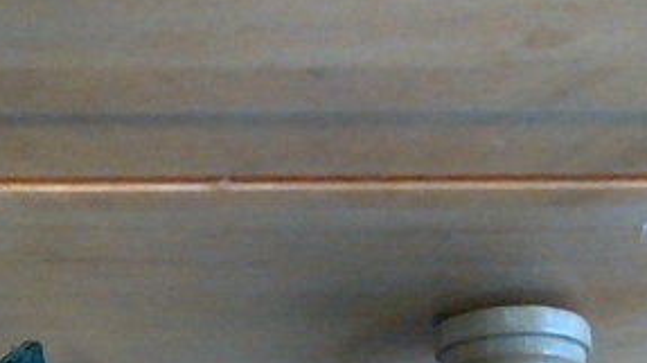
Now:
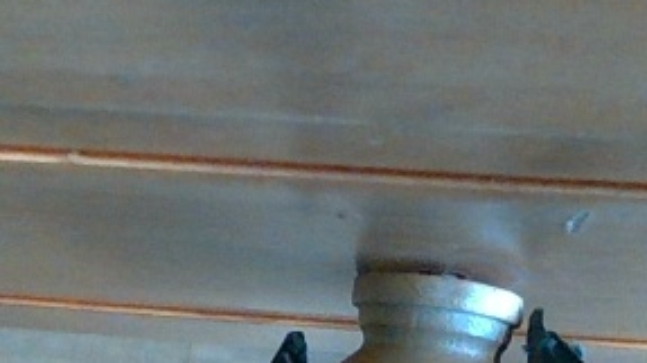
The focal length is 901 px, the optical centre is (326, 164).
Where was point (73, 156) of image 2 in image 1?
moved
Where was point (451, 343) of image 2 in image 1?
moved
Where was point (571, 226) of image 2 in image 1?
moved
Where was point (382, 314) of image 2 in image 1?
moved
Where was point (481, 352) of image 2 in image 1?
moved
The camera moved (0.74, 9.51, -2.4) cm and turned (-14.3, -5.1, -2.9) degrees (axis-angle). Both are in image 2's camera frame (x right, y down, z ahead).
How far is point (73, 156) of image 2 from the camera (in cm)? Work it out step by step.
Match in image 1: it moved, so can't triangulate
Depth ≈ 7.1 cm
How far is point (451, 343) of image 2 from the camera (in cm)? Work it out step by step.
Match in image 1: it moved, so can't triangulate
Depth ≈ 8.8 cm
